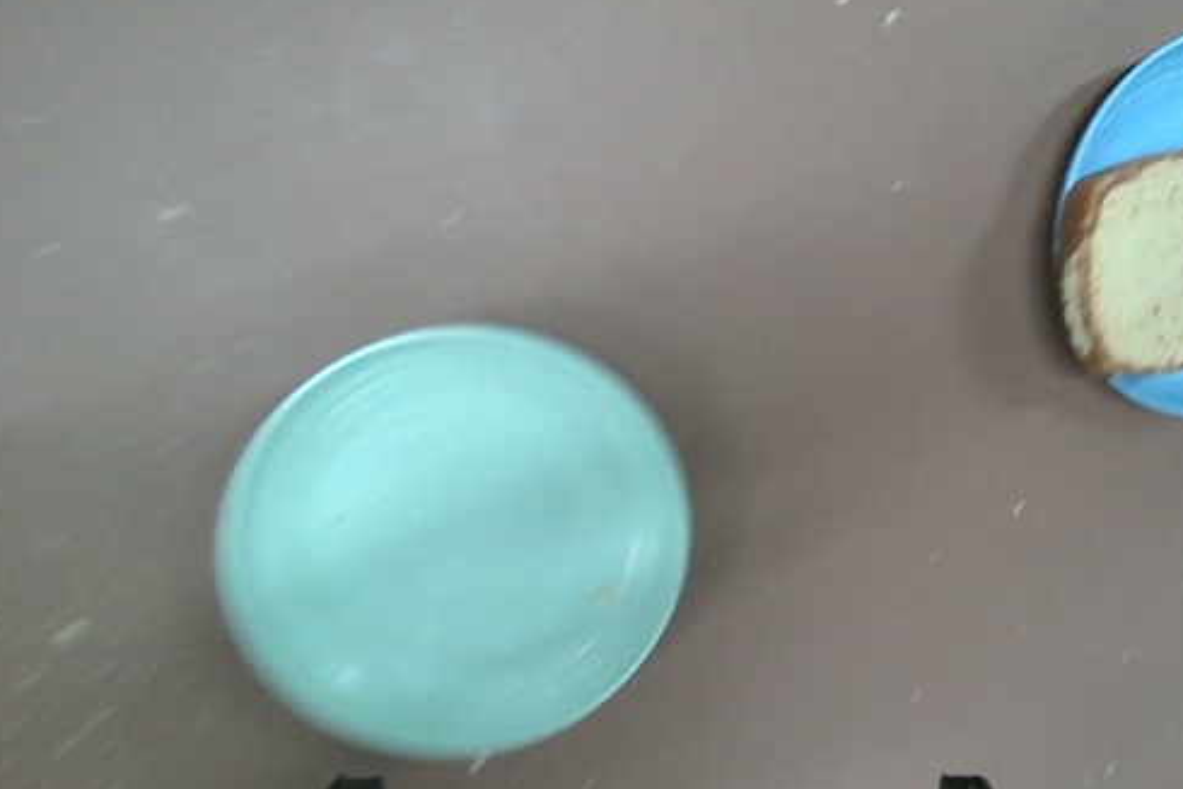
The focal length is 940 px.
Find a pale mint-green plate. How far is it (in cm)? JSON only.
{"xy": [452, 558], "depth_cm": 43.2}
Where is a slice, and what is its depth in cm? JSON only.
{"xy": [1164, 232], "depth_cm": 45.9}
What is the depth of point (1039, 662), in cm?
54.1
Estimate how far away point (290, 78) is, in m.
0.378
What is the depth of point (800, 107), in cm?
43.5
